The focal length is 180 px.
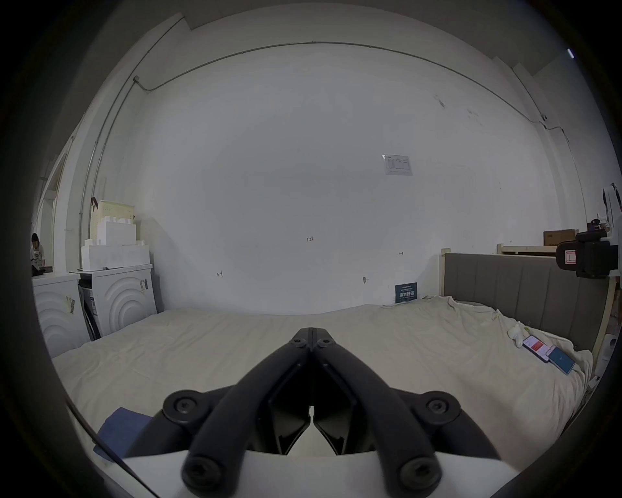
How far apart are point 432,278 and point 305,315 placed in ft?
3.089

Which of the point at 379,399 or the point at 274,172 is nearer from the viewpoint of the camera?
the point at 379,399

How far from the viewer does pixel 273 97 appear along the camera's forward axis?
1.152 meters

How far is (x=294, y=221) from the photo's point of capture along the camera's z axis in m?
1.158

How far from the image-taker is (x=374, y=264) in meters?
1.155

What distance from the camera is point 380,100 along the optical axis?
45.09 inches

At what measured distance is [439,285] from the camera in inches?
44.45

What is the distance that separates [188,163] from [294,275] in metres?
1.242

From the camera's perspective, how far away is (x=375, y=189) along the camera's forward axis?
1.153 m

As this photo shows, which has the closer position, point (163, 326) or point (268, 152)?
point (163, 326)

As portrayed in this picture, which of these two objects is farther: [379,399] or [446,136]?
[446,136]

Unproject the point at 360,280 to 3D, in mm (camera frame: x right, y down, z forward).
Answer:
(317, 203, 1155)

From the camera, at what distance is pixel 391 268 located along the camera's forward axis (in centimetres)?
115.4

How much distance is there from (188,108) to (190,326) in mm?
1900

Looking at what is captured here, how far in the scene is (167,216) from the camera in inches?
45.93

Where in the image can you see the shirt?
(120,428)

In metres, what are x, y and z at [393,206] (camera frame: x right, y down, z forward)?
(0.556, -0.298, 1.153)

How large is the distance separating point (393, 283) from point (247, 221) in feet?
3.491
